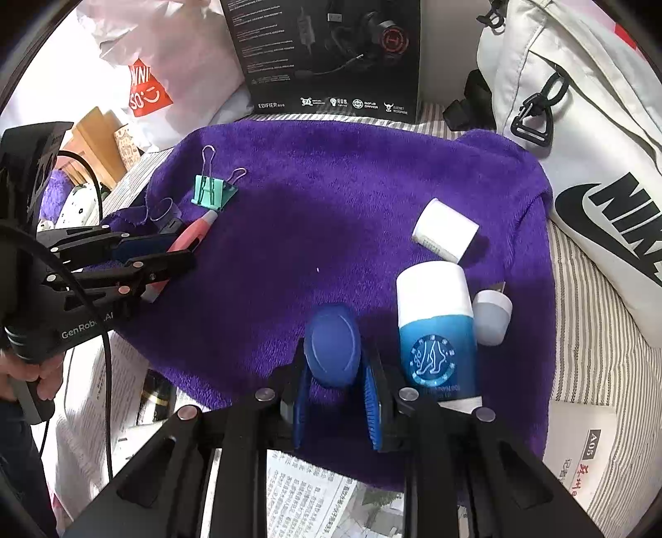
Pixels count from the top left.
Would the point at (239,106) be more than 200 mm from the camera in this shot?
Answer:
Yes
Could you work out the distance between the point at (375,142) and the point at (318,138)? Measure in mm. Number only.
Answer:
48
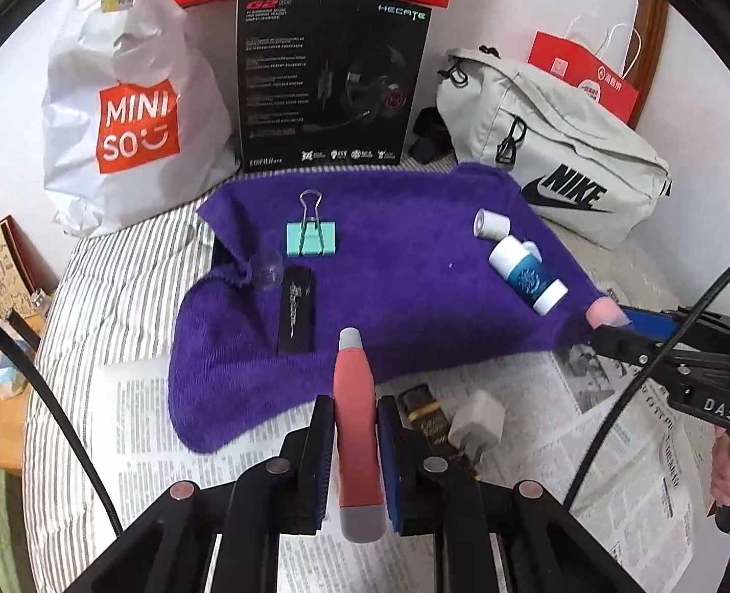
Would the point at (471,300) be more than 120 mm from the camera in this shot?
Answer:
Yes
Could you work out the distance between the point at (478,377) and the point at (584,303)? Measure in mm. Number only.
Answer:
140
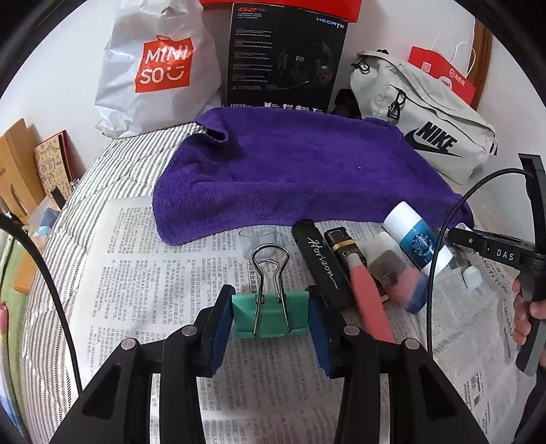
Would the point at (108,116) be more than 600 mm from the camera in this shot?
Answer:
No
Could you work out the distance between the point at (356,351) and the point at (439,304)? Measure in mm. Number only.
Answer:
155
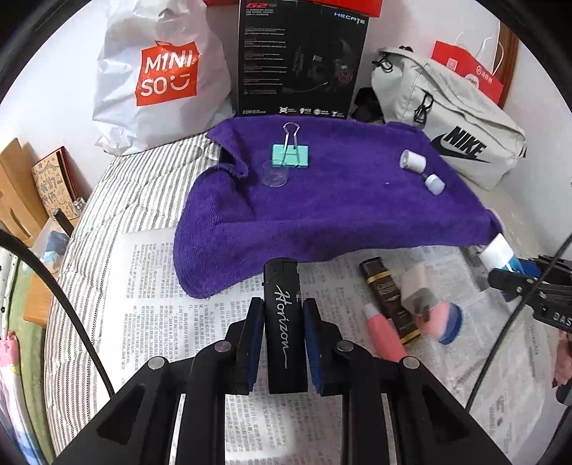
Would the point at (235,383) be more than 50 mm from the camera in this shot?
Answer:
Yes
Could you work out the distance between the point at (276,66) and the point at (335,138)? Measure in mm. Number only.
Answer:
161
